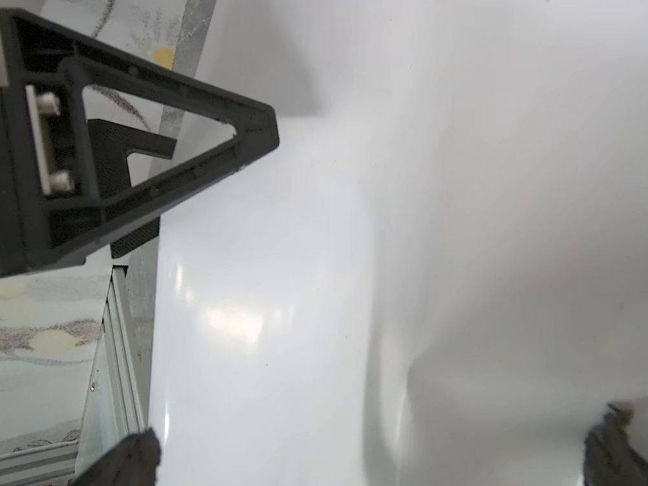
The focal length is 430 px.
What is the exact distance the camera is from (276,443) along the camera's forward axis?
189 millimetres

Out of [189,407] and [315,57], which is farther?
[189,407]

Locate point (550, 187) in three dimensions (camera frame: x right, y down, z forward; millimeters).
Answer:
(53, -12, 96)

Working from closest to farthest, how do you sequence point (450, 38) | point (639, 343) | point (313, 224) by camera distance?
point (639, 343) → point (450, 38) → point (313, 224)

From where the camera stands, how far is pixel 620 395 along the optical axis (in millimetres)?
90

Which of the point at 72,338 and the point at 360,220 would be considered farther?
the point at 72,338

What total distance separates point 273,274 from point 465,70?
0.112 meters

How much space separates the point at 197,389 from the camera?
24.8 cm

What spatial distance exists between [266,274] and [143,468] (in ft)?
0.335

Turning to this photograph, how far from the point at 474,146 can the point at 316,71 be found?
0.084 m

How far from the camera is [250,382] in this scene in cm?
20.4

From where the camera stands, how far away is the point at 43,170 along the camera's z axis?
0.127 meters

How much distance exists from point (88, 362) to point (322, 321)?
535mm

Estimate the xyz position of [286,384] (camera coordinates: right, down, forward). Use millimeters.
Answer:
(-14, 53, 184)

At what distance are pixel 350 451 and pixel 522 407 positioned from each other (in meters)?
0.071

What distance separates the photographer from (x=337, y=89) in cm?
16.3

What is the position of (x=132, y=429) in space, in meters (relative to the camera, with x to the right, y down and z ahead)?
(-0.169, 0.155, 0.425)

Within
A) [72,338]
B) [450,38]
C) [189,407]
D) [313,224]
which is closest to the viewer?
[450,38]

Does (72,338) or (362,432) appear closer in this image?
(362,432)

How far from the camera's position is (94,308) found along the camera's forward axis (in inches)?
22.00

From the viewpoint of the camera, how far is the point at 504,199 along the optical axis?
10.6 cm

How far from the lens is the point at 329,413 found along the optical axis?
0.165m

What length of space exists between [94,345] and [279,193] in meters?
0.499
